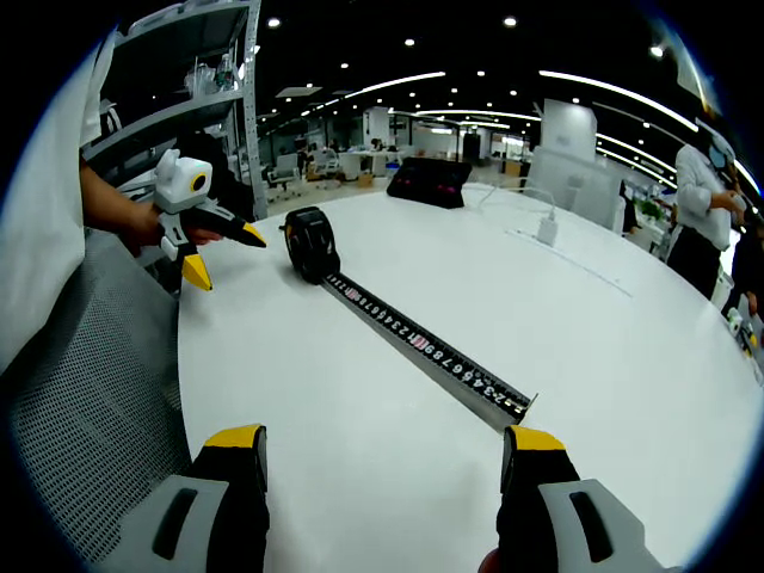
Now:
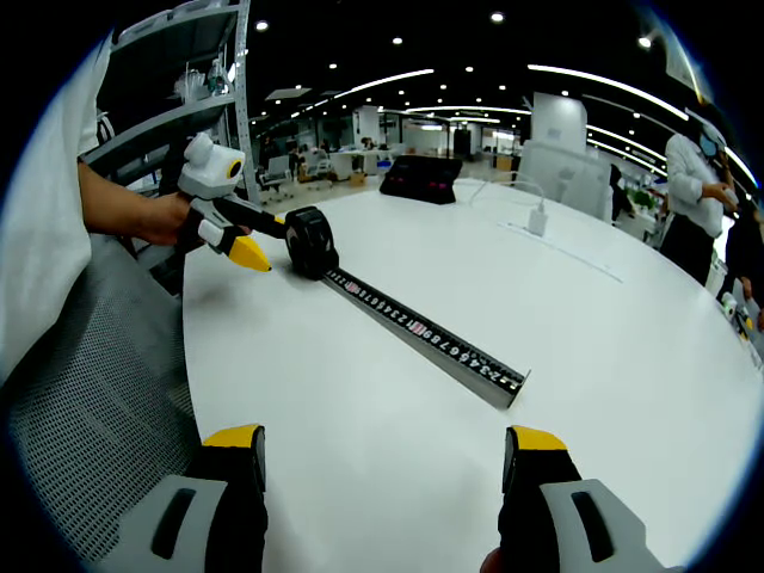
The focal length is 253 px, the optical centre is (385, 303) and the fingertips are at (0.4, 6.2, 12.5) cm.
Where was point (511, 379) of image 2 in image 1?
[516, 402]
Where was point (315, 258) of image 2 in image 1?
[315, 261]
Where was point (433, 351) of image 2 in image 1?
[435, 368]
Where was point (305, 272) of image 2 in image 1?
[304, 276]
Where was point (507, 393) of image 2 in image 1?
[512, 417]
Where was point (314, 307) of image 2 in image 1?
[313, 311]
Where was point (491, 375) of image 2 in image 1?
[495, 397]
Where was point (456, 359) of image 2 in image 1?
[459, 378]
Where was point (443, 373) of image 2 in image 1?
[444, 390]
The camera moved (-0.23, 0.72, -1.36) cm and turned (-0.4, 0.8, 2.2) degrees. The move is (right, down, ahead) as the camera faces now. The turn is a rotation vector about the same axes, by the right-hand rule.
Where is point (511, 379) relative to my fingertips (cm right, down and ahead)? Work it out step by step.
Same point in image 1: (516, 402)
Lens distortion: too large to triangulate
Depth: about 16.4 cm
Right of the camera: about 9.2 cm
Down from the camera: about 5.6 cm
From the fingertips = (right, down, depth) - fingertips = (9.2, 5.6, 16.4) - (0.4, 6.2, 12.5) = (8.8, -0.6, 3.9) cm
Between the fingers? no
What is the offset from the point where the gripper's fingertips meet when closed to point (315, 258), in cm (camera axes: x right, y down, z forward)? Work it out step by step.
Same point in image 1: (315, 261)
Lens distortion: small
Corrected for the turn = (315, 261) rotated by (0.4, -0.8, -2.2) degrees = (309, 262)
Shift in x = 309 - 315 = -6 px, too small to triangulate
Depth: about 30.2 cm
Right of the camera: about -8.7 cm
Down from the camera: about -5.5 cm
From the fingertips = (right, down, depth) - fingertips = (-8.7, -5.5, 30.2) - (0.4, 6.2, 12.5) = (-9.1, -11.7, 17.7) cm
Between the fingers? no
